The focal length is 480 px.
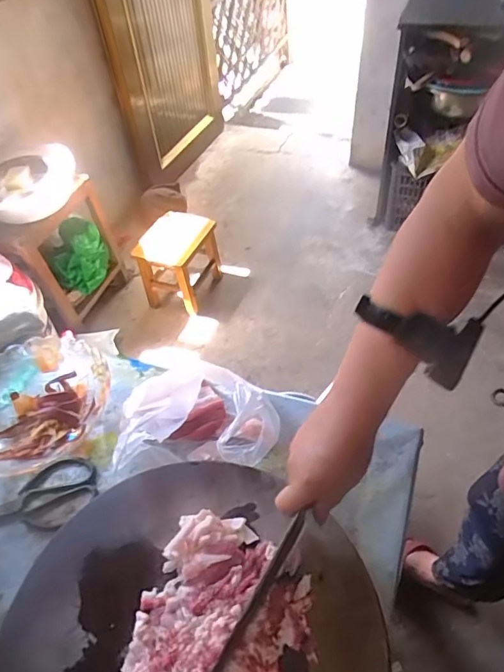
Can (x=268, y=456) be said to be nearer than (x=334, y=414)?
No

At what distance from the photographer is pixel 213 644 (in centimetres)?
44.3

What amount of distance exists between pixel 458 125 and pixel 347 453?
186.8cm

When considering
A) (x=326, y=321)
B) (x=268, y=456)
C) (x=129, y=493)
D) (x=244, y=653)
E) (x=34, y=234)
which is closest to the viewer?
(x=244, y=653)

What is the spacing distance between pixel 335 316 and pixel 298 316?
140mm

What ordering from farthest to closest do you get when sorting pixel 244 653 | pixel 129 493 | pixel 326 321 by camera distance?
pixel 326 321 > pixel 129 493 > pixel 244 653

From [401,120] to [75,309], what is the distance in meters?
1.431

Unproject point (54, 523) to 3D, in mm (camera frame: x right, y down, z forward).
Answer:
(-247, 234, 596)

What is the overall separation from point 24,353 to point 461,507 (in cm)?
111.0

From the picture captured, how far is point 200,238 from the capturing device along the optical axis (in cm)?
181.7

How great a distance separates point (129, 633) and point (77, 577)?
0.268 ft

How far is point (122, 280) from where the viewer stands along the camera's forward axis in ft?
6.652

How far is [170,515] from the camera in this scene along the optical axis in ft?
1.754

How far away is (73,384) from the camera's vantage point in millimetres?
726

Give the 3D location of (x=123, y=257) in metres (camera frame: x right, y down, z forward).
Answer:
(-0.535, -0.329, 2.002)

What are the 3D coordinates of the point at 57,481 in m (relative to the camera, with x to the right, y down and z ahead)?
(-0.260, 0.194, 0.636)

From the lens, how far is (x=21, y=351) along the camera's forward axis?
733mm

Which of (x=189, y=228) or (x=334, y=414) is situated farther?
(x=189, y=228)

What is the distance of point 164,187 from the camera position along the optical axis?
2.509 meters

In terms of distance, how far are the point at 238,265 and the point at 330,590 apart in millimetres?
1659

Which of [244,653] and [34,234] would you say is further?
[34,234]

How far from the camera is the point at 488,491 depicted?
0.724 meters

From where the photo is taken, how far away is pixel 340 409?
449mm
